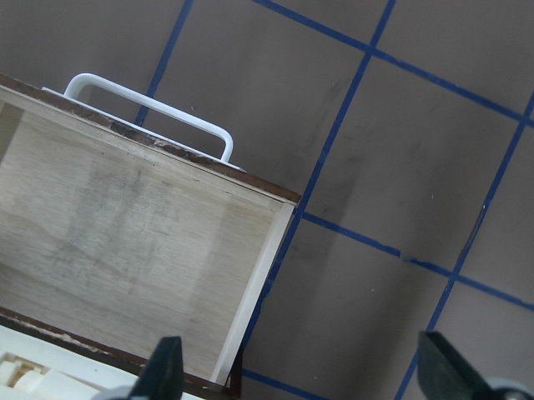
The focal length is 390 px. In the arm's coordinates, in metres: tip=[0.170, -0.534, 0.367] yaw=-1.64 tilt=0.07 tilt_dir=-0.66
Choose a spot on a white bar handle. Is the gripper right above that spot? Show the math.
White bar handle: at (80, 81)
Spot straight below the gripper: (273, 253)
Offset right in the picture ≈ -0.181 m
Offset up in the picture ≈ 0.169 m
Picture right, in the arm's axes = (cos(yaw), sin(yaw)) = (cos(-1.64), sin(-1.64)) = (-0.069, -0.998)
Picture up, in the arm's axes = (-sin(yaw), cos(yaw)) = (0.998, -0.069)
Move = offset right × picture right + offset up × picture up = -0.181 × (-0.069, -0.998) + 0.169 × (0.998, -0.069) = (0.181, 0.169) m
New position = tip + move = (0.170, -0.534) + (0.181, 0.169) = (0.351, -0.365) m
Distance to move = √(0.181² + 0.169²) = 0.248 m
Lined up (within 0.02 m)? 0.248 ≥ 0.02, so no
